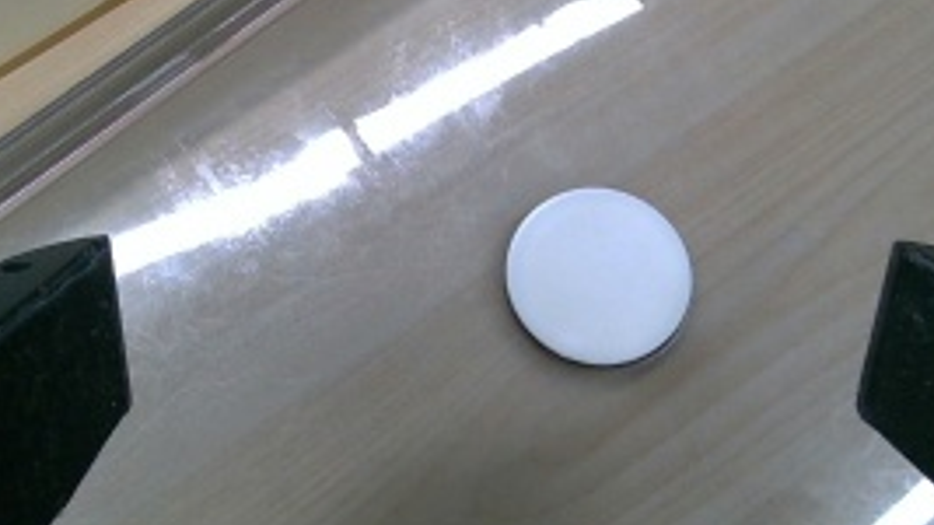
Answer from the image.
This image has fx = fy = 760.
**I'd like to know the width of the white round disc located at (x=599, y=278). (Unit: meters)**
0.036 m

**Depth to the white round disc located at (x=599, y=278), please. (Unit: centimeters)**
14.6 cm

